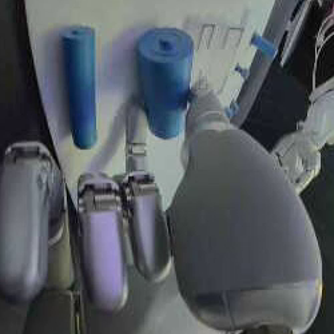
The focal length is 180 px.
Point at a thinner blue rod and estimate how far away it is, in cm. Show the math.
Pixel: (79, 83)
Endpoints: (78, 27), (78, 147)
Apparent span = 147 - 27 = 120 px
Physical span ≈ 5.0 cm
Distance from the camera = focal length · physical span / apparent span = 180 · 5.0 / 120 = 7.5 cm
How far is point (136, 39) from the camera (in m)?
0.10
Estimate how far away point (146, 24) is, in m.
0.10
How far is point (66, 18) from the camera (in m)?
0.06
